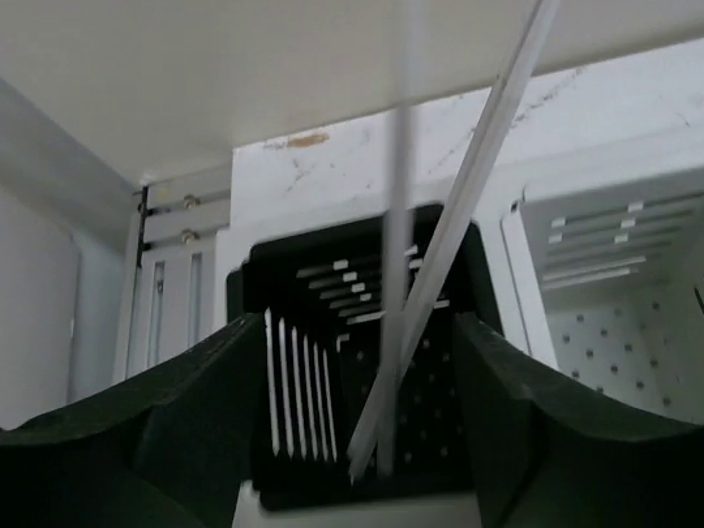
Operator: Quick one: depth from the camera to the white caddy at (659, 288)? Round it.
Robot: Approximately 23 cm.
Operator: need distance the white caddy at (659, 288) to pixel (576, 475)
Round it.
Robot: approx 21 cm
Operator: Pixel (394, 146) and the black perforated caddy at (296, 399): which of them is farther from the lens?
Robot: That would be pixel (394, 146).
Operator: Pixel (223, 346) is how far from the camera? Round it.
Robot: It's about 12 cm away.
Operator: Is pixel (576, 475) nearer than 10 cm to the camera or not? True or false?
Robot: true
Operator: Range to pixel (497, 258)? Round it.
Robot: 15 cm from the camera.
